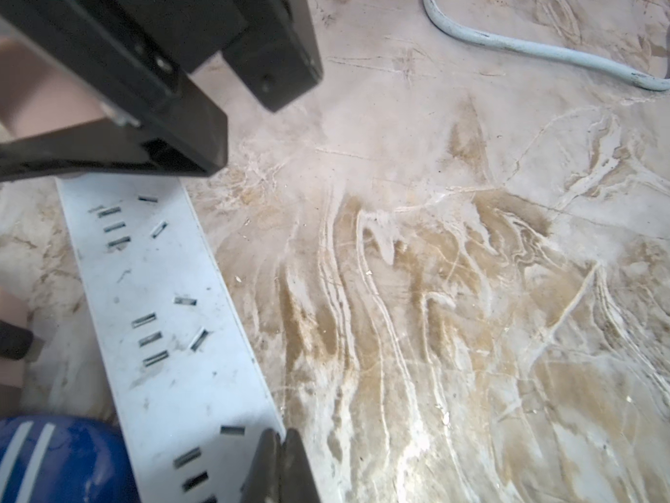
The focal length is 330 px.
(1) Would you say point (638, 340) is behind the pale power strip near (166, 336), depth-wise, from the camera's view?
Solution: yes
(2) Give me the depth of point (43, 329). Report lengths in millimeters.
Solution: 108 mm, roughly.
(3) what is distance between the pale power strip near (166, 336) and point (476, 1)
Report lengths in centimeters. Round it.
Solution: Best guess: 33 cm.
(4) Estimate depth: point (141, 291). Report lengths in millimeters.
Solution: 103 mm, roughly.
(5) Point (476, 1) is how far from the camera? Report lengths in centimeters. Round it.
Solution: It's roughly 29 cm from the lens.
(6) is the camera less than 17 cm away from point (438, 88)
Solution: no
